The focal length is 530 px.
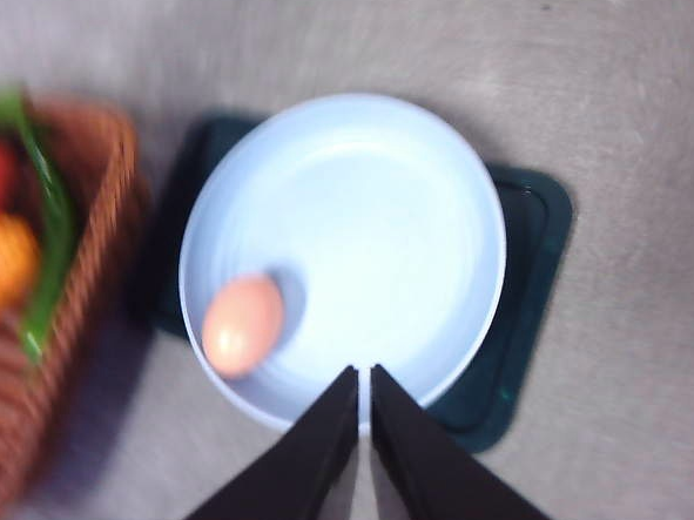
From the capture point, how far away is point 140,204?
379 millimetres

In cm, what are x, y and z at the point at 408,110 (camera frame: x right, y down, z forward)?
(3.5, -8.6, 30.3)

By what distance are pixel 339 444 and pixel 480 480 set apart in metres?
0.024

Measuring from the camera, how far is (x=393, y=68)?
0.351m

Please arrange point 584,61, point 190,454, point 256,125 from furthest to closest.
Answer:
point 256,125
point 190,454
point 584,61

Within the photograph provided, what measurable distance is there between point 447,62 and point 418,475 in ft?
1.023

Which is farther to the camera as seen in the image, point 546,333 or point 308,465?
point 546,333

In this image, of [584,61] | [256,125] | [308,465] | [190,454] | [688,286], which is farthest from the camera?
[256,125]

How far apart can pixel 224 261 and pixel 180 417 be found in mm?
106

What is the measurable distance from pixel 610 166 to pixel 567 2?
0.109 metres

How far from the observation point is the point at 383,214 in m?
0.322

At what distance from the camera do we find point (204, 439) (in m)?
0.343

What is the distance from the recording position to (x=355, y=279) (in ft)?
1.059

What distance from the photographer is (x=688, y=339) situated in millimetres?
267

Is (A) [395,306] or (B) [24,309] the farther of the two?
(B) [24,309]

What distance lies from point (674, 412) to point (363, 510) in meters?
0.172

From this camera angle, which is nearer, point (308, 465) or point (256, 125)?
point (308, 465)

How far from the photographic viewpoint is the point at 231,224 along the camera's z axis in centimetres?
34.8

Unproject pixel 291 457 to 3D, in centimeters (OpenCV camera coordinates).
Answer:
(-0.8, 3.0, 8.1)

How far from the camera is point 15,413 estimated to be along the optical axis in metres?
0.387

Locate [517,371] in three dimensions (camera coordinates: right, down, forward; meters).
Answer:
(0.091, 0.060, 0.283)

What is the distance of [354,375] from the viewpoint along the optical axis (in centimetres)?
11.8

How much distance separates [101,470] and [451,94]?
337 millimetres
